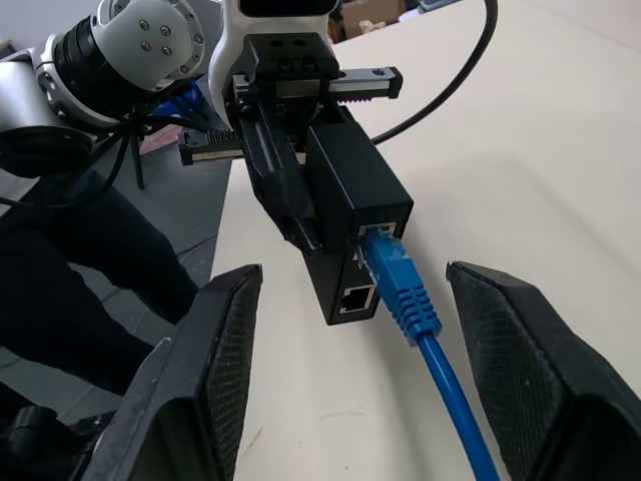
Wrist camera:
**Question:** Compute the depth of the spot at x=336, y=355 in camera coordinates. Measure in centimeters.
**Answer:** Depth: 21.4 cm.

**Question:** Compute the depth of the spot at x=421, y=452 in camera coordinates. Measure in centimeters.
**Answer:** Depth: 17.0 cm.

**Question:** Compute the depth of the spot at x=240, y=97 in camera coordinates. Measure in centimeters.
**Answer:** Depth: 14.9 cm.

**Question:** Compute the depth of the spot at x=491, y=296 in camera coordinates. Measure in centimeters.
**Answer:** Depth: 8.0 cm.

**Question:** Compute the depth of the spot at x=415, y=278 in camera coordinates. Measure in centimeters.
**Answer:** Depth: 10.4 cm.

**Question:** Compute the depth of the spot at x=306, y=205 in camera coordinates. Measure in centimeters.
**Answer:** Depth: 12.7 cm.

